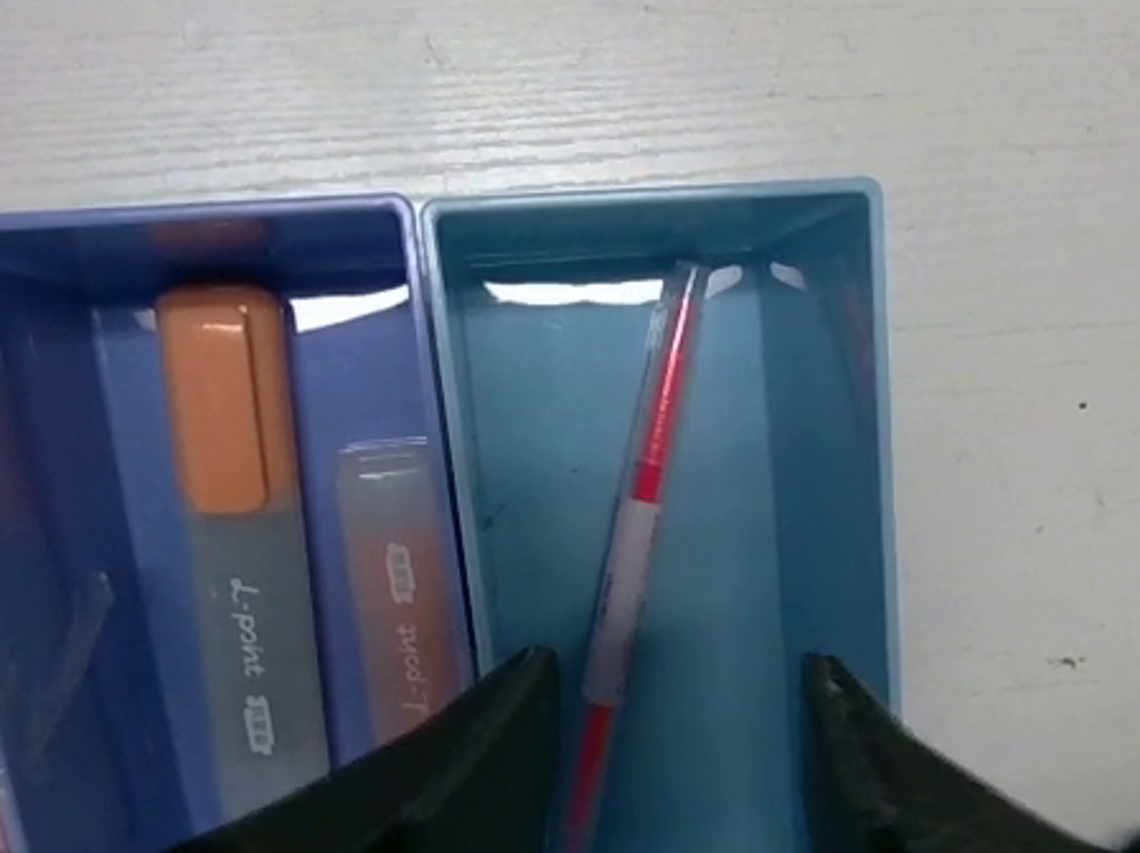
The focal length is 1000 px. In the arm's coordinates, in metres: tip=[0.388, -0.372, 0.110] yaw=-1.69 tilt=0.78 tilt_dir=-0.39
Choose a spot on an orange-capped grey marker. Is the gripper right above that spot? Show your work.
Orange-capped grey marker: at (229, 488)
Going straight down, the gripper lands at: (594, 582)
Error right in the image ≈ -0.075 m
Error up in the image ≈ 0.023 m
Image right, in the arm's axes = (cos(yaw), sin(yaw)) = (cos(-1.69), sin(-1.69)) = (-0.119, -0.993)
Image up, in the arm's axes = (-sin(yaw), cos(yaw)) = (0.993, -0.119)
Move = error right · image right + error up · image up = -0.075 · (-0.119, -0.993) + 0.023 · (0.993, -0.119) = (0.032, 0.072) m
New position = tip + move = (0.388, -0.372) + (0.032, 0.072) = (0.420, -0.300) m
Distance to move = √(0.032² + 0.072²) = 0.079 m
Lined up (within 0.02 m)? 0.079 ≥ 0.02, so no
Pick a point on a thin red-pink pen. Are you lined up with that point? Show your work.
Thin red-pink pen: at (630, 542)
Going straight down, the gripper lands at: (594, 582)
Error right in the image ≈ 0.008 m
Error up in the image ≈ 0.009 m
Image right, in the arm's axes = (cos(yaw), sin(yaw)) = (cos(-1.69), sin(-1.69)) = (-0.119, -0.993)
Image up, in the arm's axes = (-sin(yaw), cos(yaw)) = (0.993, -0.119)
Move = error right · image right + error up · image up = 0.008 · (-0.119, -0.993) + 0.009 · (0.993, -0.119) = (0.008, -0.009) m
New position = tip + move = (0.388, -0.372) + (0.008, -0.009) = (0.396, -0.381) m
Distance to move = √(0.008² + (-0.009)²) = 0.012 m
Lined up (within 0.02 m)? 0.012 < 0.02, so yes
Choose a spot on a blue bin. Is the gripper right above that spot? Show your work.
Blue bin: at (173, 217)
Going straight down, the gripper lands at: (594, 582)
Error right in the image ≈ -0.070 m
Error up in the image ≈ 0.066 m
Image right, in the arm's axes = (cos(yaw), sin(yaw)) = (cos(-1.69), sin(-1.69)) = (-0.119, -0.993)
Image up, in the arm's axes = (-sin(yaw), cos(yaw)) = (0.993, -0.119)
Move = error right · image right + error up · image up = -0.070 · (-0.119, -0.993) + 0.066 · (0.993, -0.119) = (0.074, 0.062) m
New position = tip + move = (0.388, -0.372) + (0.074, 0.062) = (0.462, -0.310) m
Distance to move = √(0.074² + 0.062²) = 0.097 m
Lined up (within 0.02 m)? 0.097 ≥ 0.02, so no
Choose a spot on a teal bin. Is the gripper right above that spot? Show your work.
Teal bin: at (864, 453)
Going straight down, the gripper lands at: (594, 582)
Error right in the image ≈ 0.041 m
Error up in the image ≈ 0.031 m
Image right, in the arm's axes = (cos(yaw), sin(yaw)) = (cos(-1.69), sin(-1.69)) = (-0.119, -0.993)
Image up, in the arm's axes = (-sin(yaw), cos(yaw)) = (0.993, -0.119)
Move = error right · image right + error up · image up = 0.041 · (-0.119, -0.993) + 0.031 · (0.993, -0.119) = (0.026, -0.044) m
New position = tip + move = (0.388, -0.372) + (0.026, -0.044) = (0.414, -0.416) m
Distance to move = √(0.026² + (-0.044)²) = 0.051 m
Lined up (within 0.02 m)? 0.051 ≥ 0.02, so no
